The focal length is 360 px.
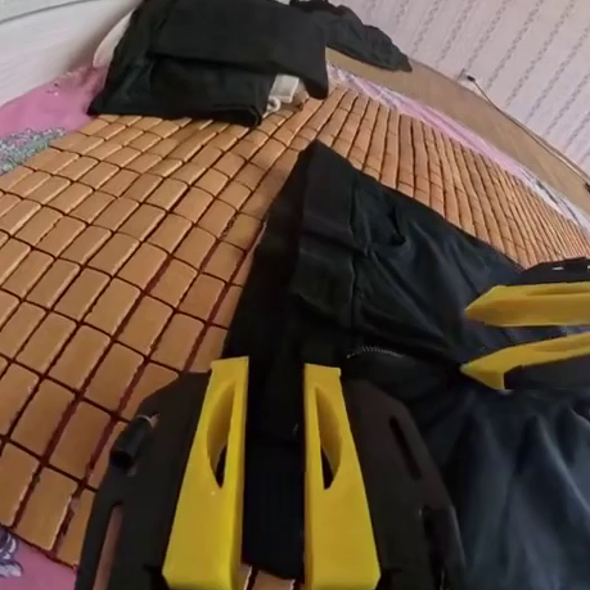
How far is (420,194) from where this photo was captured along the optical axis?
18.07 inches

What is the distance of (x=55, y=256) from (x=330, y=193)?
0.23 m

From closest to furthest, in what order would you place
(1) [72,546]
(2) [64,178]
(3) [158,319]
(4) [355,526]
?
(4) [355,526] < (1) [72,546] < (3) [158,319] < (2) [64,178]

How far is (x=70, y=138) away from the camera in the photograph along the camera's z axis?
0.32m

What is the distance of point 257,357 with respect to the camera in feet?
0.69

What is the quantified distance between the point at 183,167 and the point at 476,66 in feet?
5.92

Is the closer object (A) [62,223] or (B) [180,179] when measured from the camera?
(A) [62,223]

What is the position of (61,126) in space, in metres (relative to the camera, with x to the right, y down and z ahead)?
(-0.256, -0.200, 0.338)

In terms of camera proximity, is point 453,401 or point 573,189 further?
point 573,189

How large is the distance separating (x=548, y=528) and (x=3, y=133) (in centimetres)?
63.3

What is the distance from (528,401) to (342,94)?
63.8 centimetres

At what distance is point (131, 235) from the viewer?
0.827ft

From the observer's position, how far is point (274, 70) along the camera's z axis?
0.43 m

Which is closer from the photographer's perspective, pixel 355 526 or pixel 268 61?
pixel 355 526

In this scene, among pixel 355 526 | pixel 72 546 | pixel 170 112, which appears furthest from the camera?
pixel 170 112

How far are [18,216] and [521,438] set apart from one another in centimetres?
41.9

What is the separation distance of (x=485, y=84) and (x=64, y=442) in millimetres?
2055

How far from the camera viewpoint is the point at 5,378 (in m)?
0.16

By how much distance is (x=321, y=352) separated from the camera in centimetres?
22.0

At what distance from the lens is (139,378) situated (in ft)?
0.62

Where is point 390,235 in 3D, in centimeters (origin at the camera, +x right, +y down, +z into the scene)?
(8.6, -5.5, 32.5)

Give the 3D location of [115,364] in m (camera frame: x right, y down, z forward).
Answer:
(-0.103, 0.037, 0.188)

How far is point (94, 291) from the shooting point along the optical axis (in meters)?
0.21
